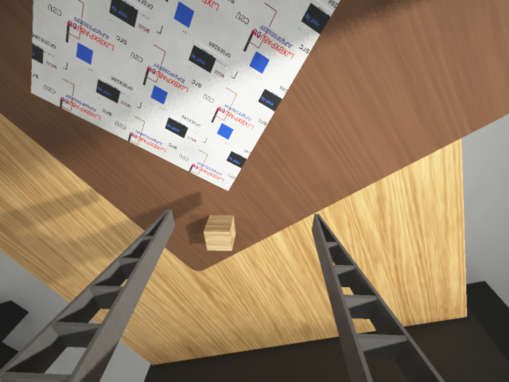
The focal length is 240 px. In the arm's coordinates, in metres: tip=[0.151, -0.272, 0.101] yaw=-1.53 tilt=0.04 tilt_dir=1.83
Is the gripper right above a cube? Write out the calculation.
Cube: pixel (219, 232)
Spot straight below the gripper: (254, 155)
Error right in the image ≈ -0.035 m
Error up in the image ≈ -0.081 m
Image right, in the arm's axes = (cos(yaw), sin(yaw)) = (cos(-1.53), sin(-1.53)) = (0.041, -0.999)
Image up, in the arm's axes = (-sin(yaw), cos(yaw)) = (0.999, 0.041)
Move = error right * image right + error up * image up = -0.035 * (0.041, -0.999) + (-0.081) * (0.999, 0.041) = (-0.082, 0.032) m
New position = tip + move = (0.151, -0.272) + (-0.082, 0.032) = (0.069, -0.240) m
Length of the move = sqrt((-0.082)^2 + 0.032^2) = 0.088 m
Lined up (within 0.02 m)? 0.088 >= 0.02, so no
